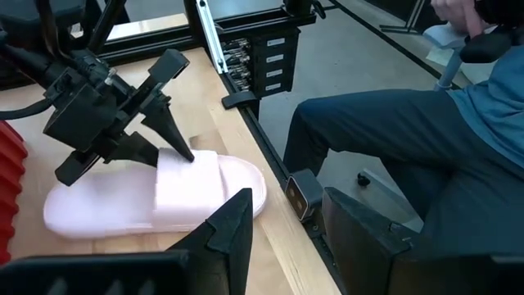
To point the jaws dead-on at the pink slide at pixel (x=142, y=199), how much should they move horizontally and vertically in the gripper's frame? 15.1 cm to the left, 10.2 cm down
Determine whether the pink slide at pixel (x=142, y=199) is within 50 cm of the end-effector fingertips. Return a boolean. true
